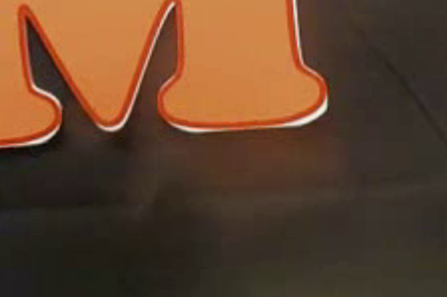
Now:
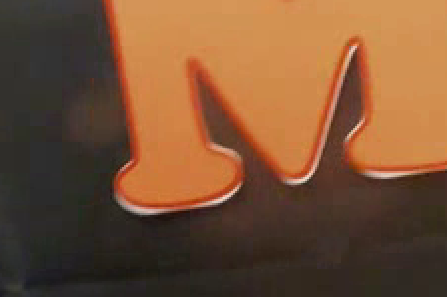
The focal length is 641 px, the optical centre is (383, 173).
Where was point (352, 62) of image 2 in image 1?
[168, 20]
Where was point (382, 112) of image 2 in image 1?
[193, 69]
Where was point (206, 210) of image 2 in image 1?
[25, 150]
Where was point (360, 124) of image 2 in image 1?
[172, 79]
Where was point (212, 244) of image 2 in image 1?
[31, 185]
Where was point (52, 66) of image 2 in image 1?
out of view
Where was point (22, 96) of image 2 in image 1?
out of view
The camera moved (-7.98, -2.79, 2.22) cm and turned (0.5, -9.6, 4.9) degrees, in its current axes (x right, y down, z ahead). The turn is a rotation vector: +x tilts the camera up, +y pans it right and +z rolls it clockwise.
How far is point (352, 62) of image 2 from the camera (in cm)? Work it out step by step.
Same point in image 1: (168, 20)
Lens distortion: too large to triangulate
Estimated depth: about 50.6 cm
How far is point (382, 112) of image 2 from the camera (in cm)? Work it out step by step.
Same point in image 1: (193, 69)
Lens distortion: too large to triangulate
Estimated depth: about 52.1 cm
